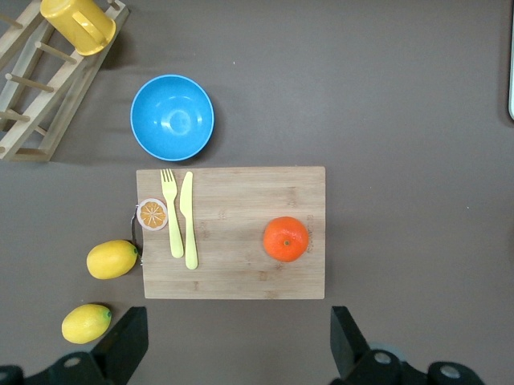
Which direction, right or left, takes the gripper closer to the blue bowl seen at (172,112)? Answer: left
to line up with the orange seen at (286,236), should the gripper go left or right? Answer: right
To drag the orange seen at (286,236) across to the blue bowl seen at (172,112), does it go up or down in the image? Answer: up
Would the fingertips stop short of the orange seen at (286,236) with the gripper advancing 7.5 inches? Answer yes or no. Answer: Yes
